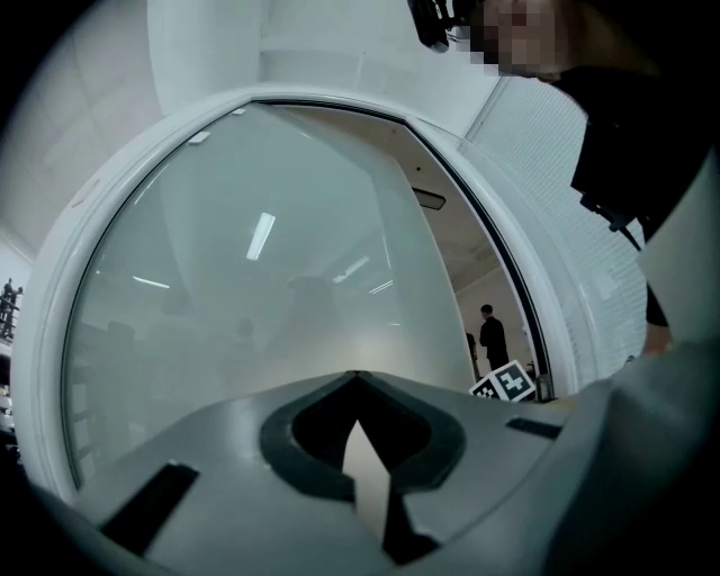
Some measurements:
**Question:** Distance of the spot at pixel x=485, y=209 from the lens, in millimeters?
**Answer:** about 398 mm

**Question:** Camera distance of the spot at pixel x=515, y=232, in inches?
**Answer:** about 12.9 in

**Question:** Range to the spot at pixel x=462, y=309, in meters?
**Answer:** about 5.354 m

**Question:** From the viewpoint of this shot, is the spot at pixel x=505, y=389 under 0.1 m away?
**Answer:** no

